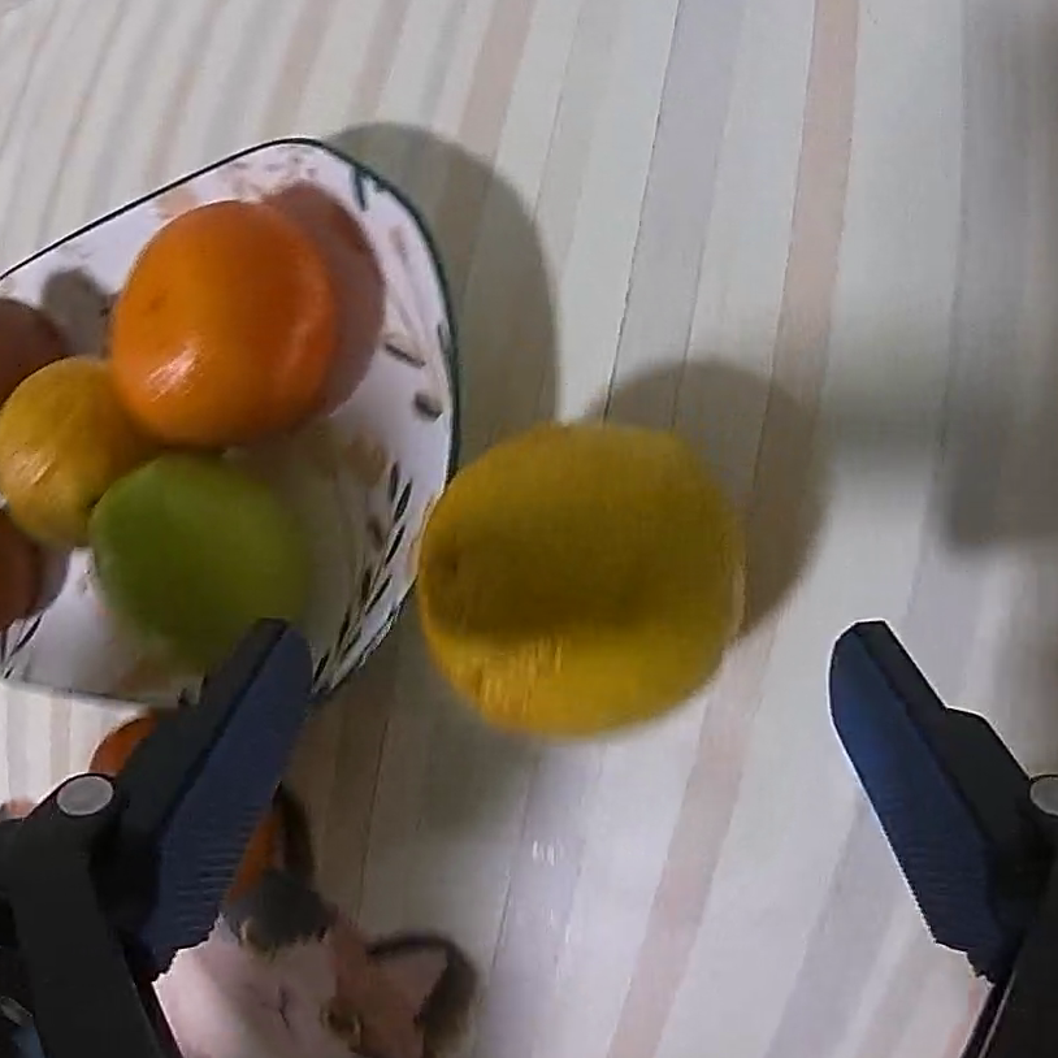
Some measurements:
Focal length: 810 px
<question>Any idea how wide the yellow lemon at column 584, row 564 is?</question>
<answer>Approximately 5.8 cm</answer>
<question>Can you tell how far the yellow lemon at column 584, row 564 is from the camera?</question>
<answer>Approximately 13.0 cm</answer>
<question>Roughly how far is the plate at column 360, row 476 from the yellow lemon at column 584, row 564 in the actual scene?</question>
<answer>Approximately 9.5 cm</answer>
